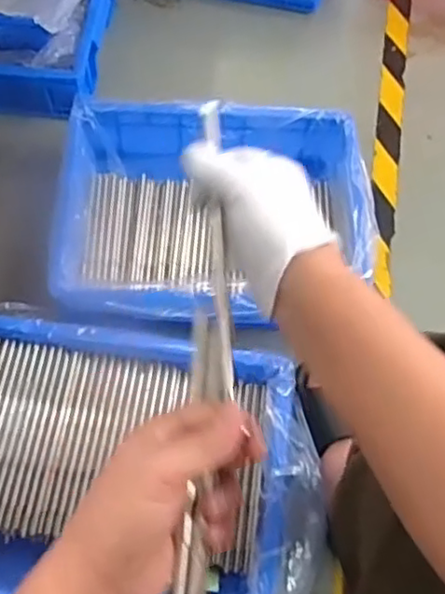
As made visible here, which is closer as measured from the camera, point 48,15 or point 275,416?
point 275,416

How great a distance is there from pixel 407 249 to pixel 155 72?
559 mm

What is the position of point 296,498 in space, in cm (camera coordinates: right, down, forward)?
(8.2, 22.4, 74.0)

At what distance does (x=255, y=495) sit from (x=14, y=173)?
2.039ft

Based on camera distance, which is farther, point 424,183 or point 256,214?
point 424,183

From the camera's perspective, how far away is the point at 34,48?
0.947m

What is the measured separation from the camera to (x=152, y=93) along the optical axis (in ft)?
3.446

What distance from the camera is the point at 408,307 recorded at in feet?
4.037

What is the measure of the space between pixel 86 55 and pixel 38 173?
8.03 inches

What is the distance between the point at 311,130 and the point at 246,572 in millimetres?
604

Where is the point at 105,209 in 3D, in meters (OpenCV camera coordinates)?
(-0.170, -0.128, 0.934)

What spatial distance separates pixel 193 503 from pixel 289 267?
147mm

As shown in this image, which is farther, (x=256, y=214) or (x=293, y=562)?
(x=293, y=562)

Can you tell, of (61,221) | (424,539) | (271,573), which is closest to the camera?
(424,539)

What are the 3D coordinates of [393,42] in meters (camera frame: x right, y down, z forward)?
(0.316, -0.472, 1.186)

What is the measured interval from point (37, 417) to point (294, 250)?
534 mm

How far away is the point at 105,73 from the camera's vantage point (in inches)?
42.41

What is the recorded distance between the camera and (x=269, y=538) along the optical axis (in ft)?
2.372

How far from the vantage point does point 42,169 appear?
1.042 meters

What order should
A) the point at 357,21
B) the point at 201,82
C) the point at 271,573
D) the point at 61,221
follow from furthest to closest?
1. the point at 357,21
2. the point at 201,82
3. the point at 61,221
4. the point at 271,573

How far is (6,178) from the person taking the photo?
1.019 m

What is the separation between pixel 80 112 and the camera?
0.912 m

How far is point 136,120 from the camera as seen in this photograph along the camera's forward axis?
0.944 m
